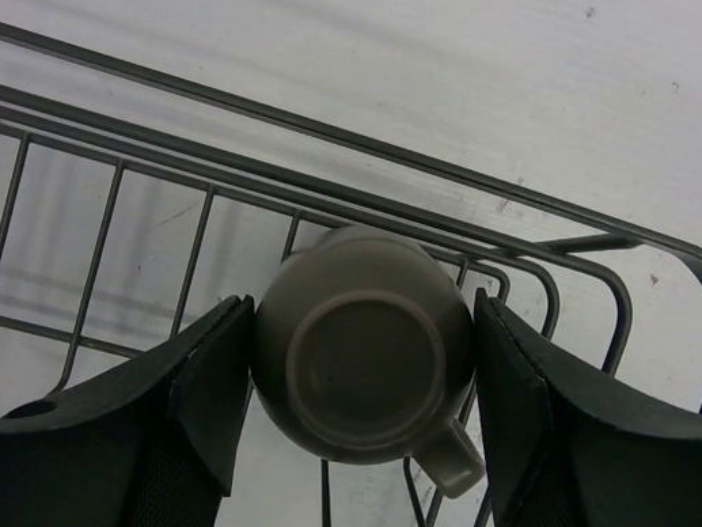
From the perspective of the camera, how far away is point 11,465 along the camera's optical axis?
5.5 centimetres

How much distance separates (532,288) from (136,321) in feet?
0.502

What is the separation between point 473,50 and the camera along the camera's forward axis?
0.638ft

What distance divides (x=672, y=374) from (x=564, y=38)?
0.143 metres

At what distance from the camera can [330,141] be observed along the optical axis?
0.652 ft

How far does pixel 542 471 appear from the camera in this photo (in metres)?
0.082

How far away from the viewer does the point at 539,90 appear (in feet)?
0.643

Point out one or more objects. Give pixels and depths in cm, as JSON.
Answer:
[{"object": "greyish-tan cup", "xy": [364, 360], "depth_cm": 12.7}]

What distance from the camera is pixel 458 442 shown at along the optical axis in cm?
13.9

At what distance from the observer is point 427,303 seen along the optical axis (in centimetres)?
12.8

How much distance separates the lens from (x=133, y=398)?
0.272ft

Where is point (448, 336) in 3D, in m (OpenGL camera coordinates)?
(0.024, -0.018, -0.129)

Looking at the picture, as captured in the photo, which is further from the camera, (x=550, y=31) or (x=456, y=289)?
(x=550, y=31)

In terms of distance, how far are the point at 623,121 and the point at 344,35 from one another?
0.371 ft

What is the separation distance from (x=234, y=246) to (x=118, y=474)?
133mm

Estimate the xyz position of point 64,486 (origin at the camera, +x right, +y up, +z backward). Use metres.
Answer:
(-0.033, -0.026, -0.064)

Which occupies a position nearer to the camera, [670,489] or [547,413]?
[670,489]

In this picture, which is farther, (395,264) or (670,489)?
(395,264)
